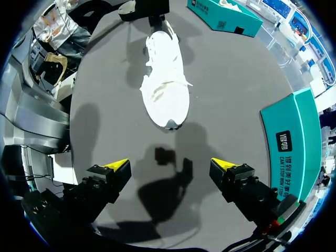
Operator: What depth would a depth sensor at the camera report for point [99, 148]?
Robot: 24.8 cm.
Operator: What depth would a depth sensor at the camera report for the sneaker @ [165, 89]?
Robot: 23.6 cm.
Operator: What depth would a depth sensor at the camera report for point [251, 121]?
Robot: 25.7 cm.
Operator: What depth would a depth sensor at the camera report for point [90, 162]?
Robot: 23.8 cm.
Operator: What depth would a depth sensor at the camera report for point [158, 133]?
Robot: 25.6 cm.
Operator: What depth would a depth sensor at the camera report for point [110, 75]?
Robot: 29.9 cm.
